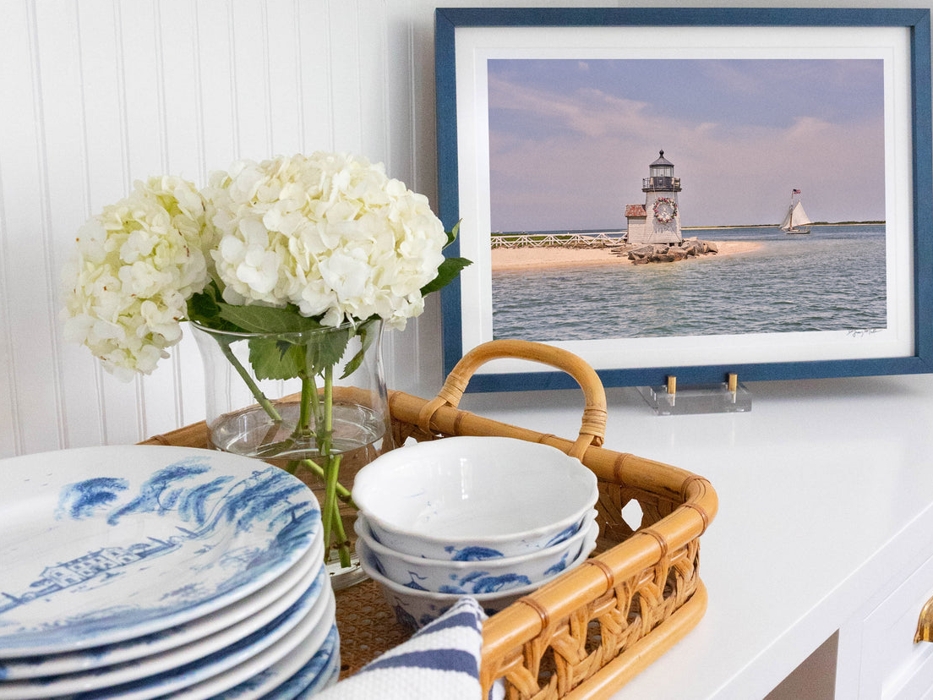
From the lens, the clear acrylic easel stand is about 1.35 meters away.
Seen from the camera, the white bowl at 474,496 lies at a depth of 0.93 meters.
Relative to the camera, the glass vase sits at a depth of 0.93 meters.
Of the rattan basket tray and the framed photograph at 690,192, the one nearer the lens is the rattan basket tray.
